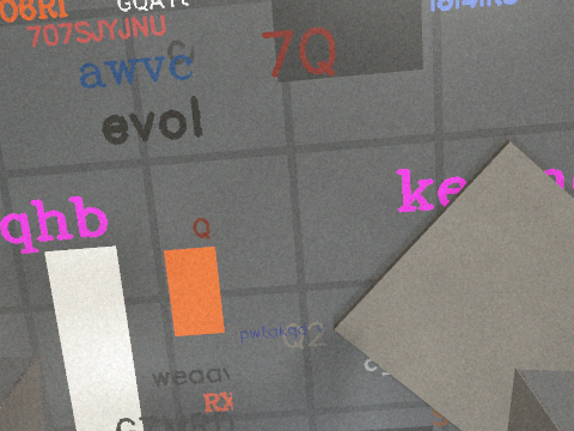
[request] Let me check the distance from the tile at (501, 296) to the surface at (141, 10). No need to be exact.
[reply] 0.14 metres
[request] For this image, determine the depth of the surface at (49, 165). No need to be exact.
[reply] 0.21 metres
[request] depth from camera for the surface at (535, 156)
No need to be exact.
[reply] 0.21 metres
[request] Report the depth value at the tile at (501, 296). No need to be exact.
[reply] 0.22 metres
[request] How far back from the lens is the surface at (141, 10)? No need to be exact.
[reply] 0.20 metres
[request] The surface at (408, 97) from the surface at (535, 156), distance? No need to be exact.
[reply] 0.04 metres
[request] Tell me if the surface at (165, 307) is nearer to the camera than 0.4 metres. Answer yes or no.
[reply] yes
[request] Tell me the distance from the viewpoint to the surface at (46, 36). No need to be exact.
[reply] 0.20 metres
